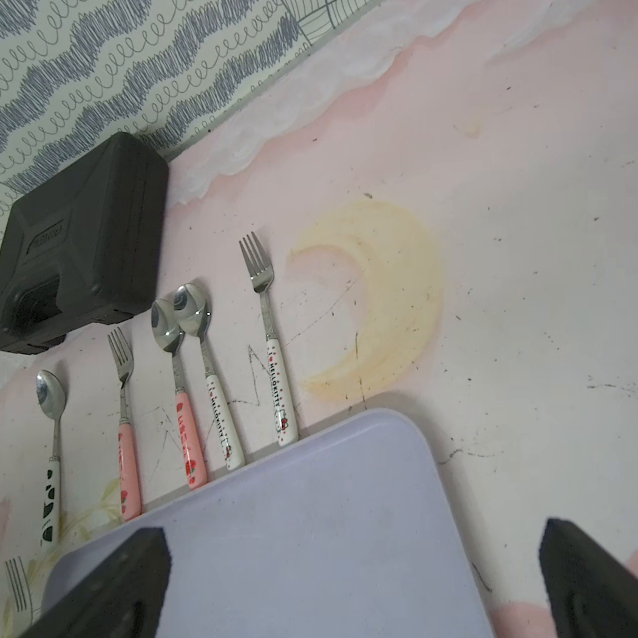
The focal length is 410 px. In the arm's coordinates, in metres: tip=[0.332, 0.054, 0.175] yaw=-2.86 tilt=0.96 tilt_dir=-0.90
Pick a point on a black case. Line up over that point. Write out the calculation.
Black case: at (73, 277)
Spot straight below the gripper: (489, 521)
Error right in the picture: about -0.358 m
Error up in the picture: about 0.194 m
Picture right, in the arm's axes = (cos(yaw), sin(yaw)) = (cos(-2.86), sin(-2.86)) = (-0.961, -0.278)
Picture up, in the arm's axes = (-sin(yaw), cos(yaw)) = (0.278, -0.961)
Move = error right * picture right + error up * picture up = -0.358 * (-0.961, -0.278) + 0.194 * (0.278, -0.961) = (0.398, -0.087) m
Target = tip + move = (0.332, 0.054) + (0.398, -0.087) = (0.730, -0.033) m
Distance to move = sqrt(0.398^2 + (-0.087)^2) = 0.407 m
Already lined up (within 0.02 m)? 0.407 >= 0.02, so no
